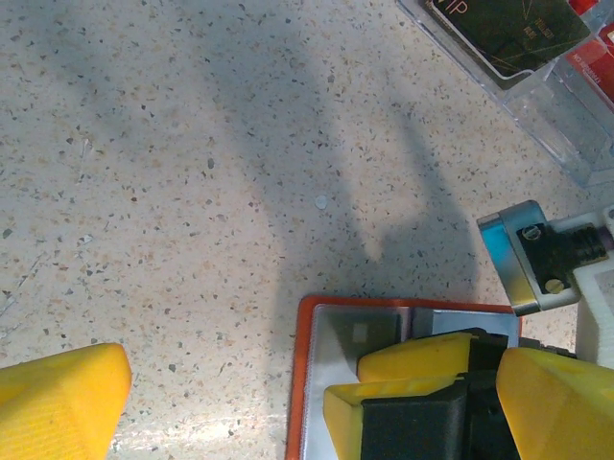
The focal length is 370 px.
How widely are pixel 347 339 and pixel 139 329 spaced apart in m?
0.112

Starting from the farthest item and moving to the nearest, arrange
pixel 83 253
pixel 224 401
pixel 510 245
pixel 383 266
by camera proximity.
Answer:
pixel 383 266, pixel 224 401, pixel 83 253, pixel 510 245

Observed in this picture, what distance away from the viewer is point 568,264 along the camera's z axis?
0.130m

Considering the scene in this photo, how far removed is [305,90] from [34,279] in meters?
0.165

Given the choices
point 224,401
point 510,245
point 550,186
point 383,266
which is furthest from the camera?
point 550,186

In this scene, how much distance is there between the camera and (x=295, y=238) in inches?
8.20

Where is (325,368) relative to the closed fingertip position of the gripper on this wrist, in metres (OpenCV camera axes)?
(0.009, 0.045, 0.120)

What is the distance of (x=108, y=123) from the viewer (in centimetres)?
17.8

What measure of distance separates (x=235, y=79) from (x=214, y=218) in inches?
2.95

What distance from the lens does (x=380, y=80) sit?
226 millimetres

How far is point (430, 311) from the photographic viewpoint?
231 mm

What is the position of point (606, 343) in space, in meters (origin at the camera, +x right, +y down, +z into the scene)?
(0.097, 0.037, 0.119)

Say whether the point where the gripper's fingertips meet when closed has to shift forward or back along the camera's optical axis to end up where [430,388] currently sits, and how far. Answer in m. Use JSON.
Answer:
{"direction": "forward", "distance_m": 0.048}

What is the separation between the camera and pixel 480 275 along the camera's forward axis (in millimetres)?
250

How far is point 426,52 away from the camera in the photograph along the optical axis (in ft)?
0.777

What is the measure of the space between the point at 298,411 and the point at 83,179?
0.537 feet

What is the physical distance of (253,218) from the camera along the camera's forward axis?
0.201 meters

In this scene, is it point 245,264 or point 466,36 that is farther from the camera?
point 466,36

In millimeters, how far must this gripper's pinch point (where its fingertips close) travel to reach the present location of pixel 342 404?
72

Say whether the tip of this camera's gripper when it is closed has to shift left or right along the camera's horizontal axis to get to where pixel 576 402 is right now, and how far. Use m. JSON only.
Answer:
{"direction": "right", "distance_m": 0.048}

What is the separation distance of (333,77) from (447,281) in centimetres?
14.6

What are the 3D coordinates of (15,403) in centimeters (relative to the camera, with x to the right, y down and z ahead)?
(-4.9, 2.9, 6.2)

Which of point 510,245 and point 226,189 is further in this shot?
point 226,189

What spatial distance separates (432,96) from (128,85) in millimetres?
178

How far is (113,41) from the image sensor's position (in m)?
0.179

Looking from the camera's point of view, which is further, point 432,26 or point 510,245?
point 432,26

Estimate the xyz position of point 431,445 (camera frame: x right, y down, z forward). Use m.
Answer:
(0.043, 0.074, 0.128)
